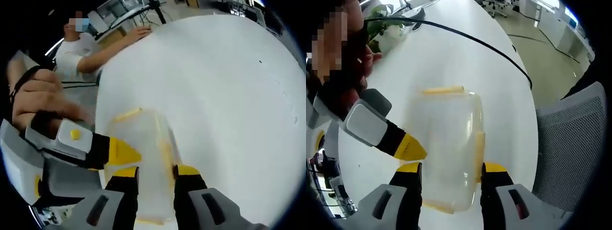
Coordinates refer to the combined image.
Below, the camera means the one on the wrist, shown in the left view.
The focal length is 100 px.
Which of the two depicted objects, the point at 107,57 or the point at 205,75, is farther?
the point at 107,57

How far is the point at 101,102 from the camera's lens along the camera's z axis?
0.332m

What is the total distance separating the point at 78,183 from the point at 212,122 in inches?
14.87

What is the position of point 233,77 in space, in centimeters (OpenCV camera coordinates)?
(18.8, -9.7, 17.3)

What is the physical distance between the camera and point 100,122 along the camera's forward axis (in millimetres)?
301

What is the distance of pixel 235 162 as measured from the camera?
128 mm

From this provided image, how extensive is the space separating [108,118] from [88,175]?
0.646ft

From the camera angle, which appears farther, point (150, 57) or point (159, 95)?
point (150, 57)

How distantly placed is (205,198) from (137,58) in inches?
16.53

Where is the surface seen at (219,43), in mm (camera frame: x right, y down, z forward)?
(217, -252, 217)

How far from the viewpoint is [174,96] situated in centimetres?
22.1

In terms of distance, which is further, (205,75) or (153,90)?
(153,90)

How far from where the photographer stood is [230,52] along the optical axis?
0.193 m

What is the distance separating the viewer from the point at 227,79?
0.179 meters

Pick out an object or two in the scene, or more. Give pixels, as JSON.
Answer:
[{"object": "container", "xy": [144, 158]}]

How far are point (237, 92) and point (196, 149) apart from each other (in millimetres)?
155

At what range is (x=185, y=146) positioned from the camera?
178 millimetres

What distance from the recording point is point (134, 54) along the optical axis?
0.361m
